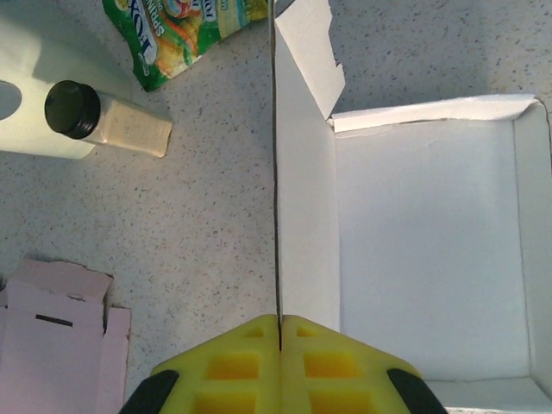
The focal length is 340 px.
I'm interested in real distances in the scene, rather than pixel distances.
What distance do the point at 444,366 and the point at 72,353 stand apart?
37.3 centimetres

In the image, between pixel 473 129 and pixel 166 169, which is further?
pixel 166 169

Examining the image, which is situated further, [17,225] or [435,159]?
[17,225]

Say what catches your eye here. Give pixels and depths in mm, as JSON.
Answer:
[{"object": "green snack bag", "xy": [185, 26], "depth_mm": 303}, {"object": "black-capped bottle", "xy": [104, 120], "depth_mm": 263}, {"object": "flattened pink box", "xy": [52, 346], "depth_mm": 374}]

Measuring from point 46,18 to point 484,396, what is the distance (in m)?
0.459

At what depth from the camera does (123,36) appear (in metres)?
0.352

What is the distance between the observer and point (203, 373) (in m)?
0.064

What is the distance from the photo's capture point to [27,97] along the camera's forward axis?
278 millimetres

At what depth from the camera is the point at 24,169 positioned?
1.366 feet

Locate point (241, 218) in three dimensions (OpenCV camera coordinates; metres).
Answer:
(-0.034, 0.008, 0.320)

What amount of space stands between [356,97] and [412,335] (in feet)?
0.648

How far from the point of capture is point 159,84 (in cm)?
34.5

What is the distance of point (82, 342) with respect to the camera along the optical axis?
0.366 m

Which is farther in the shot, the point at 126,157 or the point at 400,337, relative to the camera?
the point at 126,157

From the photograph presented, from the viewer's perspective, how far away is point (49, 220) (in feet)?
1.318

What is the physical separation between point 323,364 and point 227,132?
281 millimetres

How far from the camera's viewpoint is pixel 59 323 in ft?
1.220

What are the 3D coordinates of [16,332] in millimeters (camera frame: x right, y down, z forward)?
(-299, 140, 384)
